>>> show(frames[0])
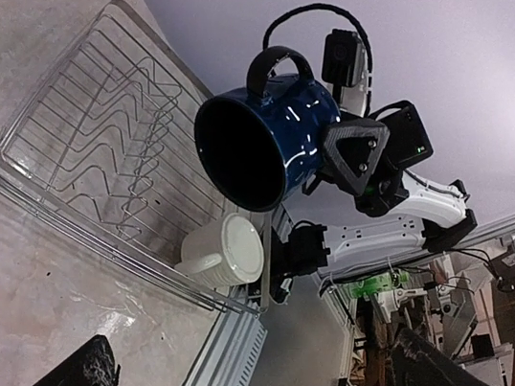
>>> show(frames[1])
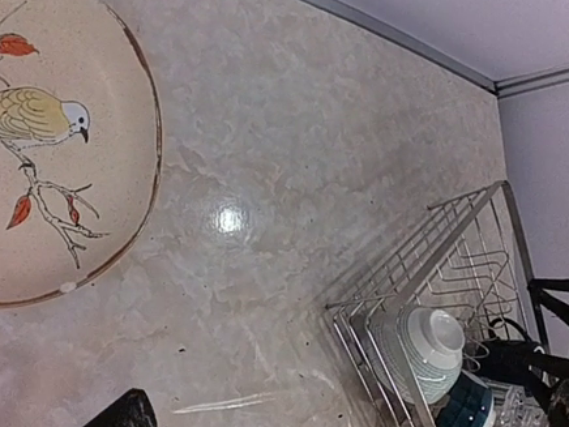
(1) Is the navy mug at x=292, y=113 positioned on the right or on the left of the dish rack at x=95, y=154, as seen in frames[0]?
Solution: right
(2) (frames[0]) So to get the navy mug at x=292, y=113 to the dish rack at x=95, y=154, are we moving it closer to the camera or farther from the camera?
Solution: farther
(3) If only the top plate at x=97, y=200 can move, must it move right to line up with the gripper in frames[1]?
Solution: Yes.
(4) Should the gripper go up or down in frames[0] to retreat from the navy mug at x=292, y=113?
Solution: down
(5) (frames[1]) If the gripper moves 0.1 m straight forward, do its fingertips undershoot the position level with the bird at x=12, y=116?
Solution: Yes.
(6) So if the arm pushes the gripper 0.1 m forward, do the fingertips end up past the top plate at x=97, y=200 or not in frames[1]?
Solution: No.
